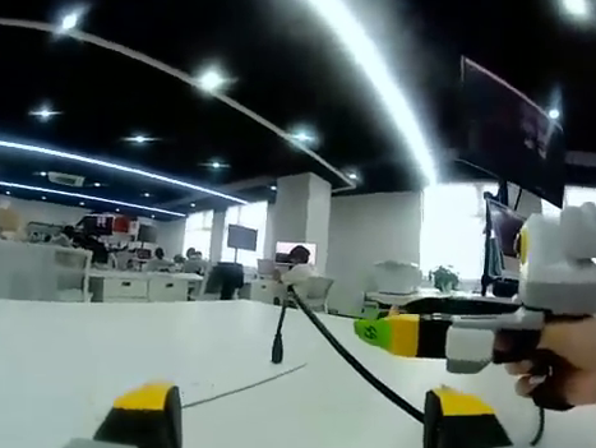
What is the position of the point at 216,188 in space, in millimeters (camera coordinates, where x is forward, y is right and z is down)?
(5893, -1834, -839)

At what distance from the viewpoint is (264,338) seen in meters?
0.496

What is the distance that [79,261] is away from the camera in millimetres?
1425

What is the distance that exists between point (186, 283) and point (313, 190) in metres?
3.060

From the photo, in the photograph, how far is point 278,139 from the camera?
4127 mm

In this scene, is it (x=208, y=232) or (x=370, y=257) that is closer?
(x=370, y=257)

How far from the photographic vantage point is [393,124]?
11.217 ft

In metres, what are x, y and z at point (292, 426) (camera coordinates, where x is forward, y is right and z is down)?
(0.193, -0.004, 0.181)

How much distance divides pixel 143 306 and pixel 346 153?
4.199 metres

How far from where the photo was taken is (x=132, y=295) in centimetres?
181.1

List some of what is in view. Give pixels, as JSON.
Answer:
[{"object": "white desktop", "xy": [22, 368]}, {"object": "cable", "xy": [355, 365]}]

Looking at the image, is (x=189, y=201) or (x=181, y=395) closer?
(x=181, y=395)

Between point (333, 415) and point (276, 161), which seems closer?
point (333, 415)

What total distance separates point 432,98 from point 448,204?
2508mm

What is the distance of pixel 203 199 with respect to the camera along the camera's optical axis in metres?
6.016

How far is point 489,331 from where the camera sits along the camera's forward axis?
0.127 metres

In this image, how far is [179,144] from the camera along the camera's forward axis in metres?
4.124

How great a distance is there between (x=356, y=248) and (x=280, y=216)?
5.861 ft
